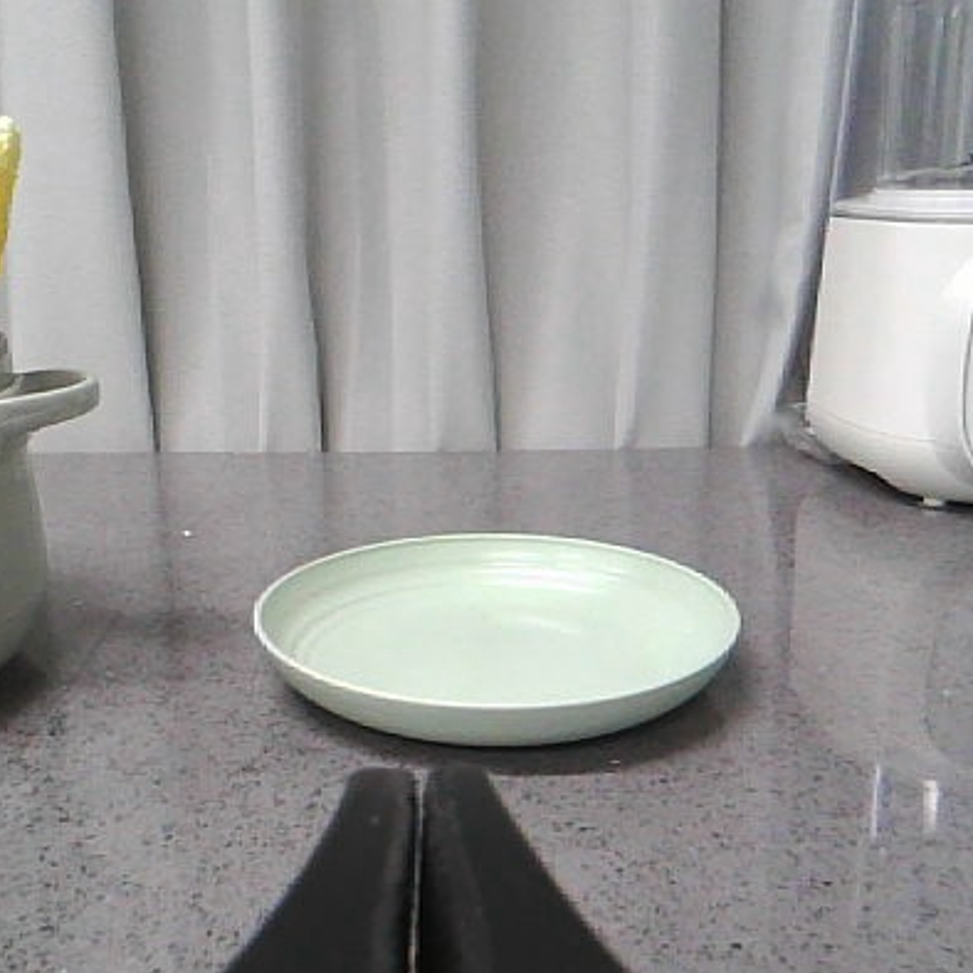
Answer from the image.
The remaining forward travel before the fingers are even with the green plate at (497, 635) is 375 millimeters.
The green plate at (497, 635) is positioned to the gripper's right.
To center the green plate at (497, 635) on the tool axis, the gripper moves 36 millimeters right and 151 millimeters down.
